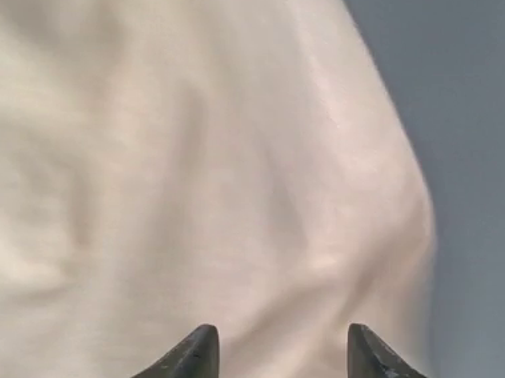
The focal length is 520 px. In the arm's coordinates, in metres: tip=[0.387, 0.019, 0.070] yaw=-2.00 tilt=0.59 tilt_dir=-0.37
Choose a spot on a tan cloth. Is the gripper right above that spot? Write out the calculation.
Tan cloth: at (136, 137)
Going straight down, the gripper lands at: (287, 276)
Gap right in the image ~ -0.054 m
Gap up in the image ~ 0.051 m
Image right, in the arm's axes = (cos(yaw), sin(yaw)) = (cos(-2.00), sin(-2.00)) = (-0.416, -0.909)
Image up, in the arm's axes = (-sin(yaw), cos(yaw)) = (0.909, -0.416)
Move = gap right * image right + gap up * image up = -0.054 * (-0.416, -0.909) + 0.051 * (0.909, -0.416) = (0.069, 0.028) m
Goal = tip + move = (0.387, 0.019) + (0.069, 0.028) = (0.456, 0.047) m
Length of the move = sqrt(0.069**2 + 0.028**2) = 0.074 m
Lined up (within 0.02 m)? 0.074 >= 0.02, so no
